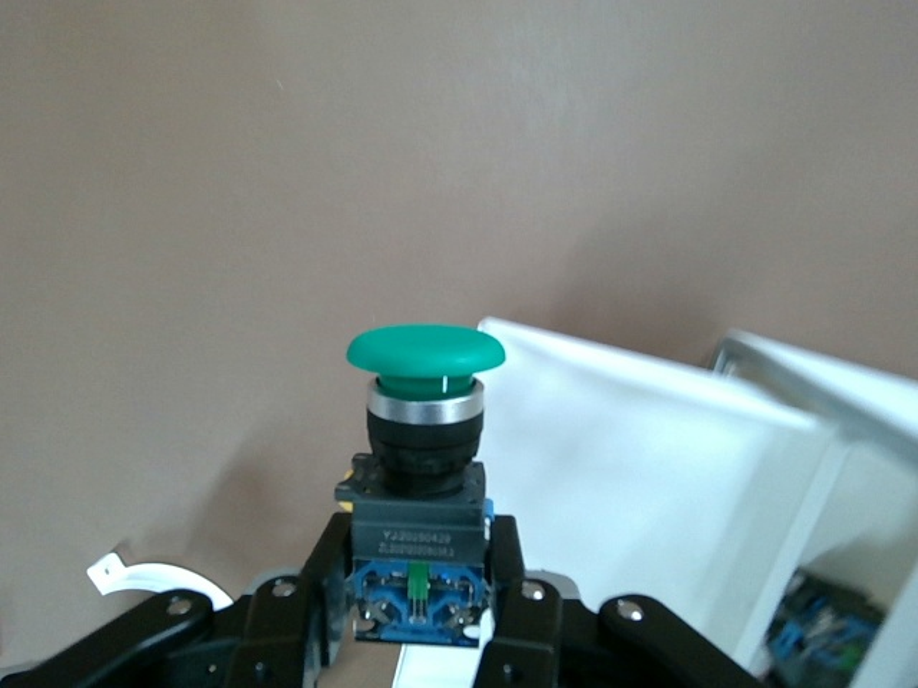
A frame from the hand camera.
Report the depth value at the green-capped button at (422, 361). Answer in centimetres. 13.1 centimetres
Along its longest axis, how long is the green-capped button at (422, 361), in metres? 0.038 metres
